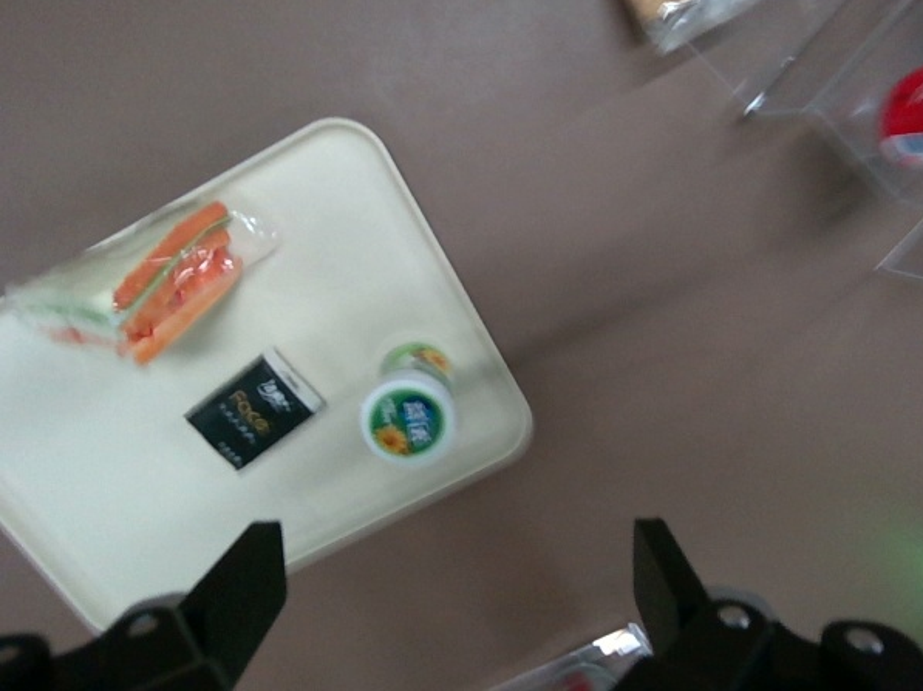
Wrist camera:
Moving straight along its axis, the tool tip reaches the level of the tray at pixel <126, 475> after 27.0 centimeters.
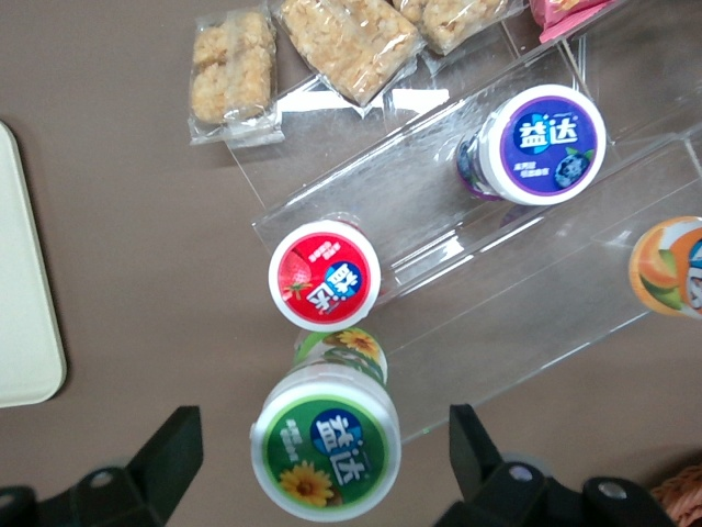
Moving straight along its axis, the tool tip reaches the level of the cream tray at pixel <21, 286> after 22.8 centimeters.
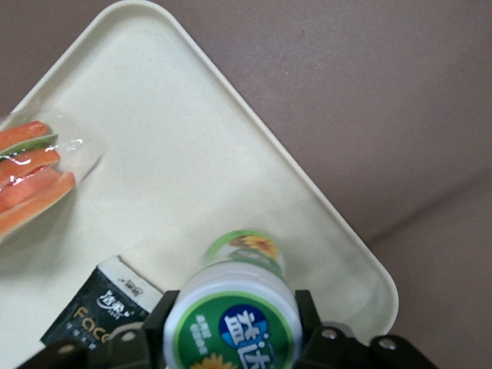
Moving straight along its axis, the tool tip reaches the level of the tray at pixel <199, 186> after 5.7 centimeters.
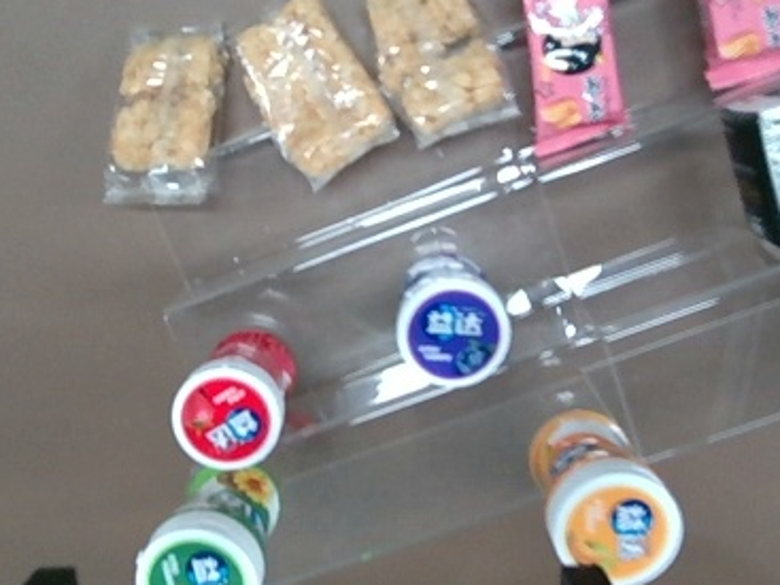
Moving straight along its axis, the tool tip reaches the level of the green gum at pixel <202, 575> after 19.0 centimeters.
